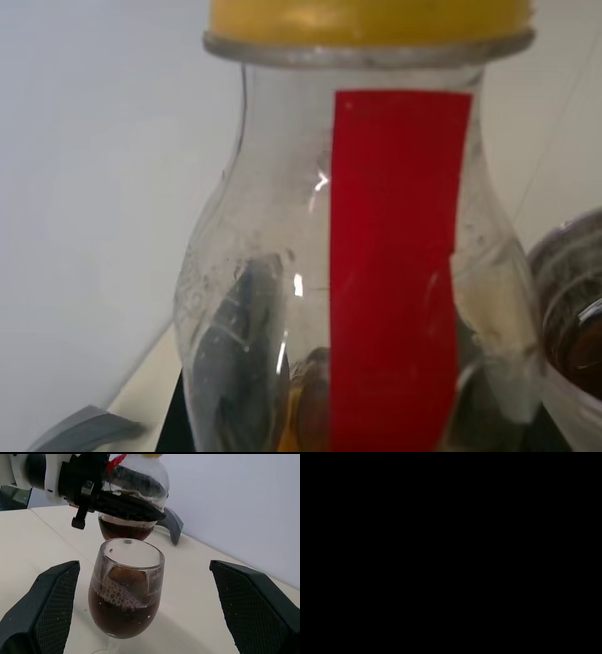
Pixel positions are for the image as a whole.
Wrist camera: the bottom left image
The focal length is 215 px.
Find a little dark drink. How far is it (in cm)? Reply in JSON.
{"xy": [118, 529], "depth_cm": 22.1}
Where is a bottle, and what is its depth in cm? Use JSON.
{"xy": [135, 483], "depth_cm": 19.6}
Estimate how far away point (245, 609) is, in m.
0.07
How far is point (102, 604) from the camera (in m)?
0.17
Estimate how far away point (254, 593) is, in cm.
7.0
